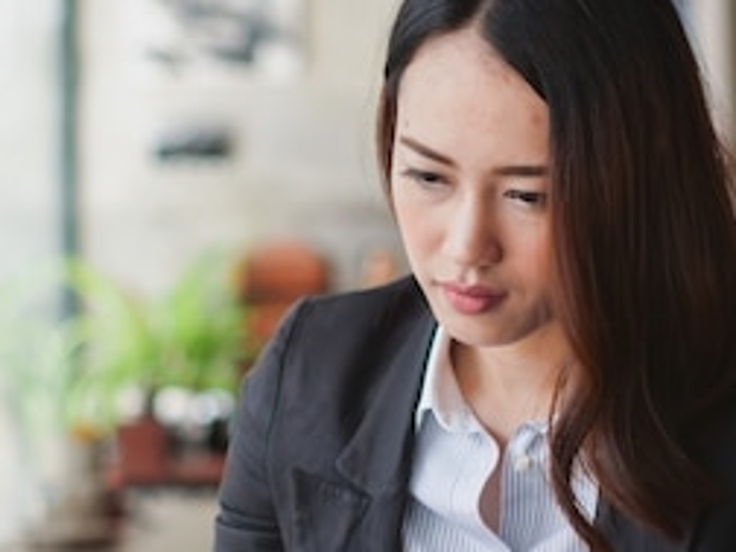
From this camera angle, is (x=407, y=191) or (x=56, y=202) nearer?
(x=407, y=191)

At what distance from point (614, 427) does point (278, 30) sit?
18.5ft

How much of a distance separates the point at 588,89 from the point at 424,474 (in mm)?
400

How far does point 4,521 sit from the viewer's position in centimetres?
696

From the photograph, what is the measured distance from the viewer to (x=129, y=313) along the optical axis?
7.66 m

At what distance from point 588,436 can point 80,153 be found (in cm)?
565

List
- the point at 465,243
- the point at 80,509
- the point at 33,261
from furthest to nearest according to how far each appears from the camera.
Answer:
1. the point at 33,261
2. the point at 80,509
3. the point at 465,243

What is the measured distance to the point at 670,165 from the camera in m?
2.27

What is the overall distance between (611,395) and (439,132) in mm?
276

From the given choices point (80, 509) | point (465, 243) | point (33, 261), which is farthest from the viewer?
point (33, 261)

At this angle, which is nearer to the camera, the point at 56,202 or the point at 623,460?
the point at 623,460

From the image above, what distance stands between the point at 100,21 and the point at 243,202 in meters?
0.70

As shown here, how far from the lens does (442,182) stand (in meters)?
2.22

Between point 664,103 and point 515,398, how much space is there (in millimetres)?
326

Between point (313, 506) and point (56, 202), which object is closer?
point (313, 506)

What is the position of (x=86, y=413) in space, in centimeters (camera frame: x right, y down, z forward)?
(-81, 39, 752)

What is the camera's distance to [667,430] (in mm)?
2273

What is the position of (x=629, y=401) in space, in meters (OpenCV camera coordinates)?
(0.23, 0.11, 2.28)

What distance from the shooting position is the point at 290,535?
7.93 ft

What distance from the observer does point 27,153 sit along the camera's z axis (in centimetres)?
723

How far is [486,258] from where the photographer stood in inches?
86.3

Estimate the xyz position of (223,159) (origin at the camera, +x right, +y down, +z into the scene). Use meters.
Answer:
(-0.43, -0.35, 7.79)

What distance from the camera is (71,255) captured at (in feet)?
25.6
